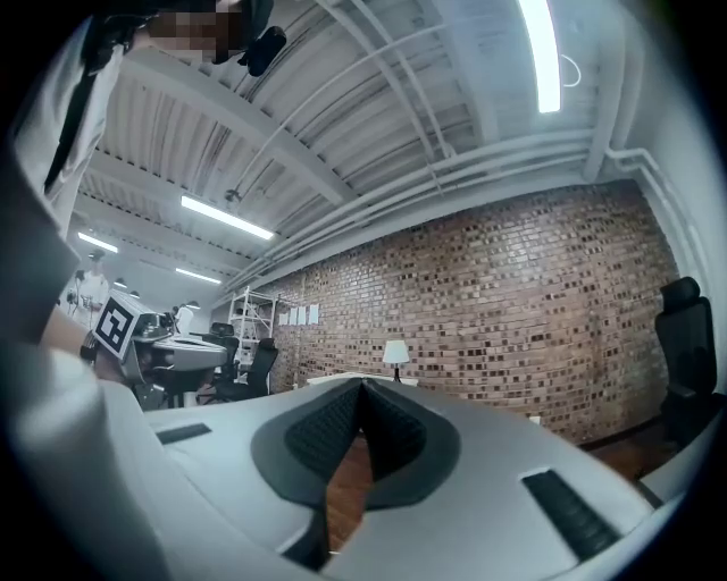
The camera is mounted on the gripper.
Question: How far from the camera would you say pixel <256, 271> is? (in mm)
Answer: 3465 mm

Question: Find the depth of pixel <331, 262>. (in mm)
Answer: 2450 mm

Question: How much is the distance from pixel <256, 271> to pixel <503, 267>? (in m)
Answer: 4.254 m

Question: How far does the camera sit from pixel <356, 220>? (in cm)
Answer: 202.7 cm

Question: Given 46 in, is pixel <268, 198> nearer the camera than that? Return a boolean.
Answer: false

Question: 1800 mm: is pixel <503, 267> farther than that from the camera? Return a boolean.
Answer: false

